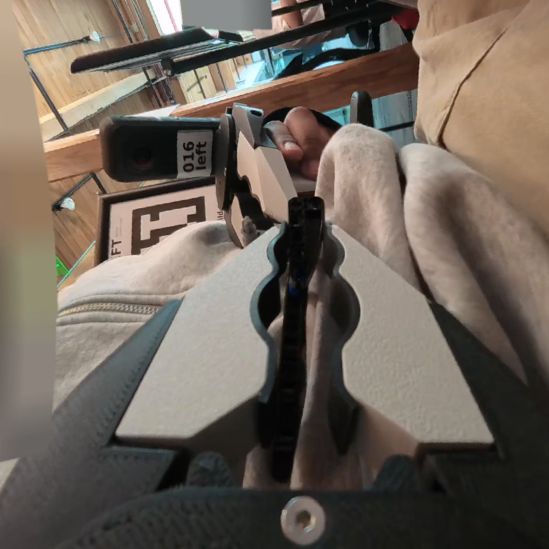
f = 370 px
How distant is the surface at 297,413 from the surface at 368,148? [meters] 0.104 metres.
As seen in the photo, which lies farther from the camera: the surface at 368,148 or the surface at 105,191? The surface at 105,191.
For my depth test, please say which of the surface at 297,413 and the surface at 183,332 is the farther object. The surface at 297,413.
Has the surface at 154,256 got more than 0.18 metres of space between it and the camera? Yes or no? Yes.
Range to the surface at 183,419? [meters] 0.069 metres.
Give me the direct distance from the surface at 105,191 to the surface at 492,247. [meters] 4.593 metres.
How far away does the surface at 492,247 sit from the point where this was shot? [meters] 0.108 metres.
